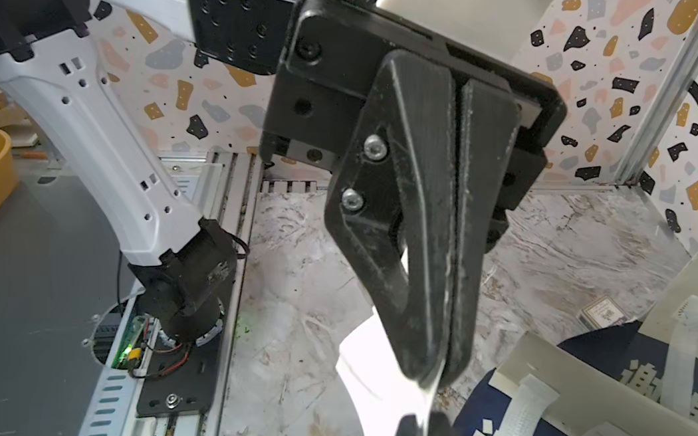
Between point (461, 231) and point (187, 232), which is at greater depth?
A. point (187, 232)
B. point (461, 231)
A
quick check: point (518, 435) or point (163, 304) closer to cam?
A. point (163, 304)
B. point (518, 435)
B
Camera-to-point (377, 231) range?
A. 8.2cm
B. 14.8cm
B
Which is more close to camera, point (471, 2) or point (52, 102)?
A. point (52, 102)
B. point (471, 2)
B
